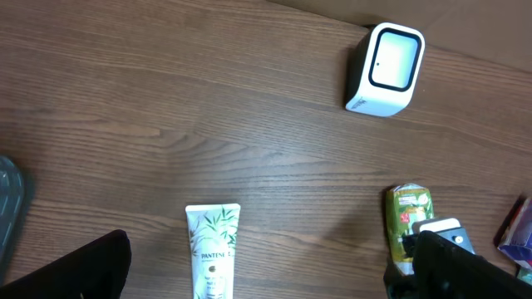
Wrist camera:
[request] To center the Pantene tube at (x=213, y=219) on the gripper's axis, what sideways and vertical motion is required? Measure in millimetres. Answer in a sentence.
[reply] Aligning the claw with the Pantene tube at (x=213, y=219) in the tool frame takes 78 millimetres to the left and 185 millimetres down.
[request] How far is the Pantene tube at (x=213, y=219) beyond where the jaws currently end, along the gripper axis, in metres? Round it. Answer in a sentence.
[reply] The forward offset of the Pantene tube at (x=213, y=219) from the gripper's fingertips along the gripper's axis is 0.23 metres.
